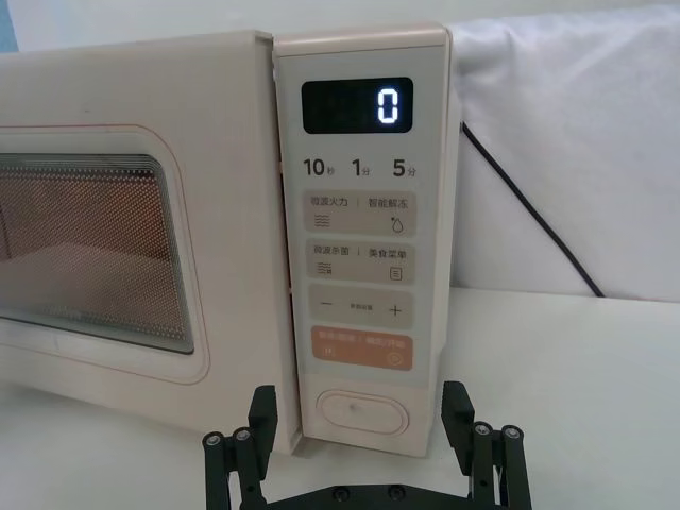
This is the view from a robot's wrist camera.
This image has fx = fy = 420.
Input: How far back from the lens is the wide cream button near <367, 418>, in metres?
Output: 0.255 m
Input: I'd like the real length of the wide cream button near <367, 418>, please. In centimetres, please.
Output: 5.6 cm
